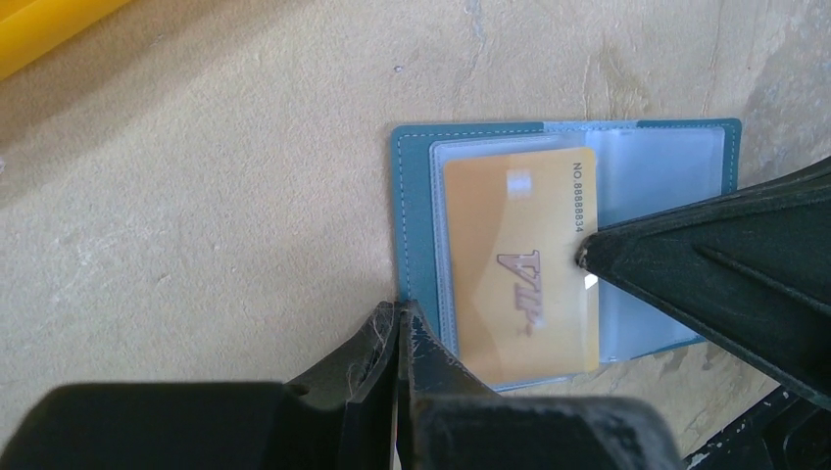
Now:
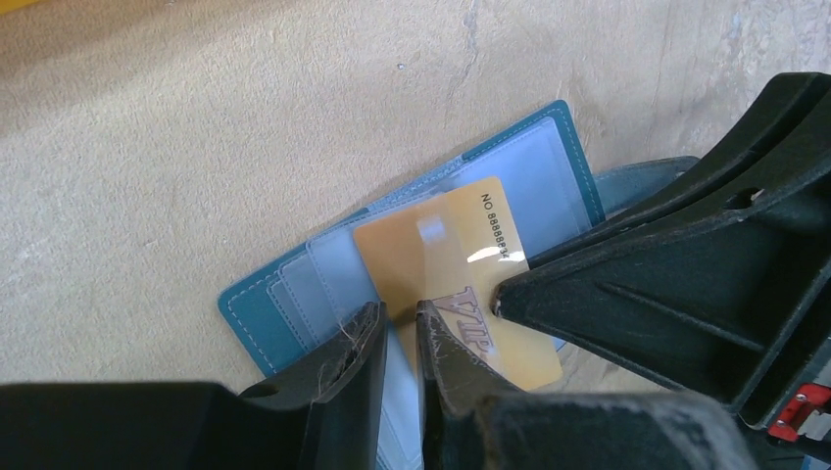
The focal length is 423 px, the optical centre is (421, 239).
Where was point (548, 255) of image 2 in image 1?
moved
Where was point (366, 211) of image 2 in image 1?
moved
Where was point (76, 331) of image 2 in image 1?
[109, 363]
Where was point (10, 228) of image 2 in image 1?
[41, 276]
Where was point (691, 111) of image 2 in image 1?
[764, 65]
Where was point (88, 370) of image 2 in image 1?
hidden
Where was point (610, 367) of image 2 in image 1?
[667, 367]
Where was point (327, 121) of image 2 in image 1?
[324, 139]
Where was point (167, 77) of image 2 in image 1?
[160, 117]
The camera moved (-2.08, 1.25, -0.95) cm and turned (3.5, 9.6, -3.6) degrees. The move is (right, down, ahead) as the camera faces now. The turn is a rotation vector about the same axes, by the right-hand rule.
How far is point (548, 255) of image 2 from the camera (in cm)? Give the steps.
Match in image 1: it moved, so can't triangulate
Depth by eye ≈ 15.3 cm
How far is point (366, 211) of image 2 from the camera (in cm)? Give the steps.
Match in image 1: it moved, so can't triangulate
Depth by eye ≈ 15.0 cm
